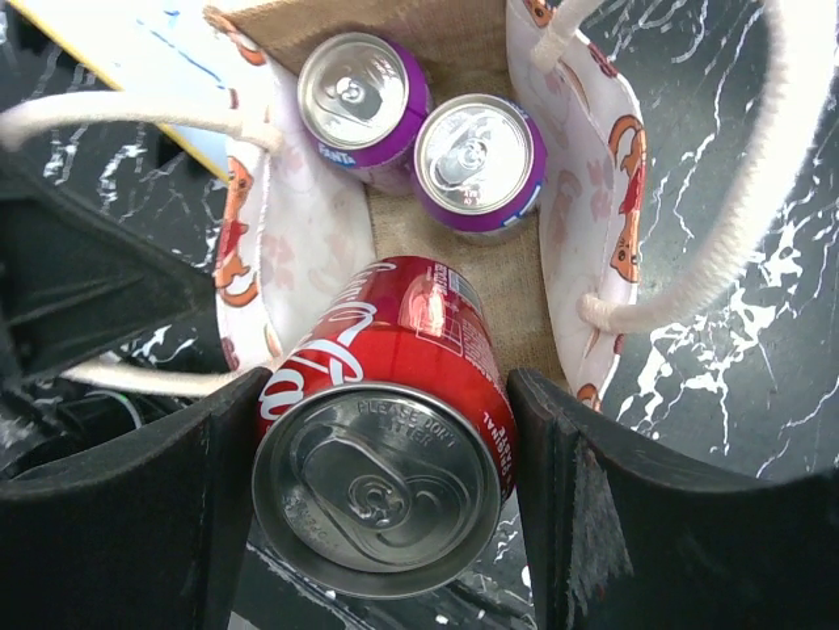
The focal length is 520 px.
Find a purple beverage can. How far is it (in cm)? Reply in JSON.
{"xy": [362, 88], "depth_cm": 24.1}
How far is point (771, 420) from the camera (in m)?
0.319
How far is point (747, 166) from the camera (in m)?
0.100
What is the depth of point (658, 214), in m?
0.326
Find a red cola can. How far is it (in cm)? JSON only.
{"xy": [386, 465], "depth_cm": 10.7}
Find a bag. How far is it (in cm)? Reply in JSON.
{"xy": [557, 288], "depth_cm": 27.7}
